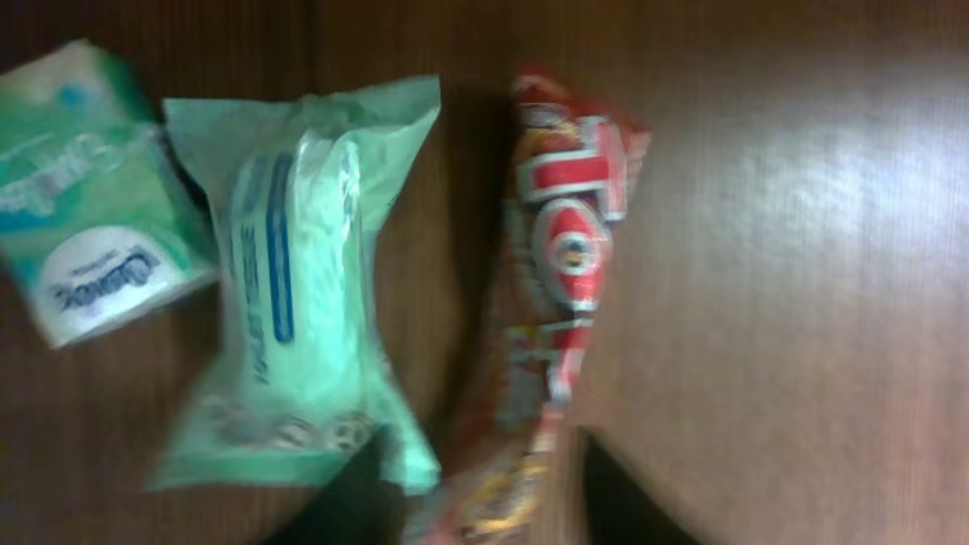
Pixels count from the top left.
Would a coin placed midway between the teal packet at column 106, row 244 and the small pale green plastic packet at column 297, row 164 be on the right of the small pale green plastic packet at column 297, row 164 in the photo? no
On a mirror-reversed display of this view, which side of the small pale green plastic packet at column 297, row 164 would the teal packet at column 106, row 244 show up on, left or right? right
